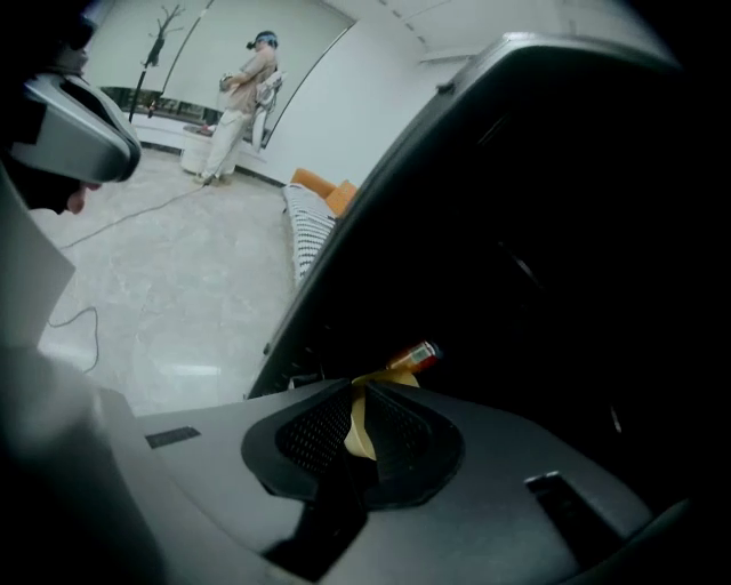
Query: Measured from the camera, is pixel [247, 334] farther than pixel [258, 298]?
Result: No
Query: Measured from the camera, is pixel [272, 154] farther than pixel [370, 179]?
Result: Yes
Query: Measured from the camera, is pixel [217, 317] farther than pixel [369, 144]?
Result: No
